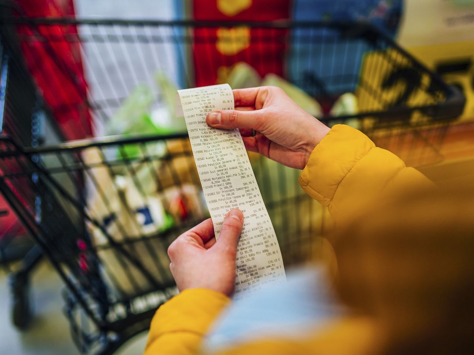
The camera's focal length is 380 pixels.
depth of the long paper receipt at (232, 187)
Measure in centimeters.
Its depth is about 56 centimeters.

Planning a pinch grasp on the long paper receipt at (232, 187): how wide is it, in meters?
I'd say 0.08 meters.

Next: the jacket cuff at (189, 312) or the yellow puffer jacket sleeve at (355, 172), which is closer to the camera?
The jacket cuff is in front.

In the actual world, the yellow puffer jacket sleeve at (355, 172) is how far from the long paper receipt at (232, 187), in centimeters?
It's about 18 centimeters.

